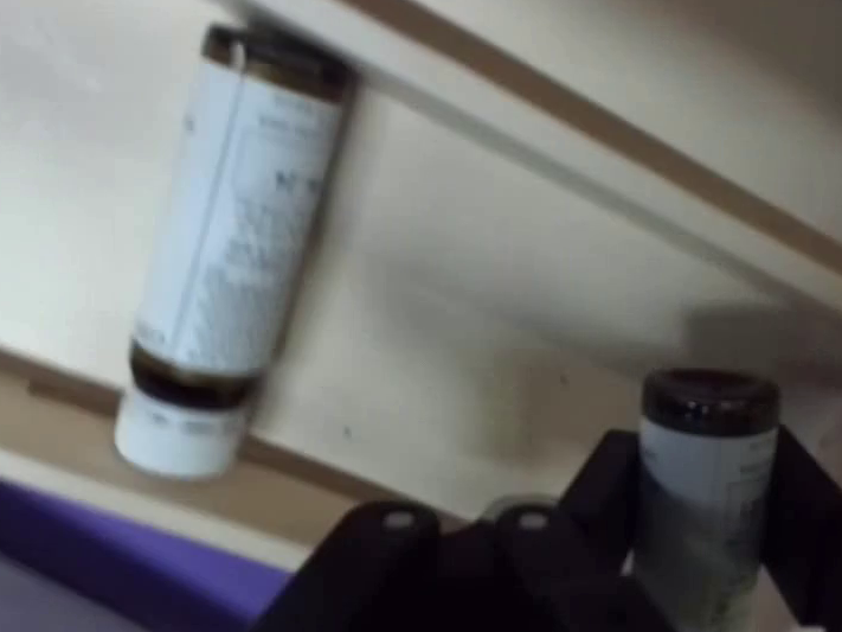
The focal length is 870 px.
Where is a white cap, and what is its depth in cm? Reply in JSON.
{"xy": [177, 440], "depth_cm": 15.6}
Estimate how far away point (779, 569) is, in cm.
15.4
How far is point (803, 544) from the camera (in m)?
0.142
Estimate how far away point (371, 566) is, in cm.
11.1
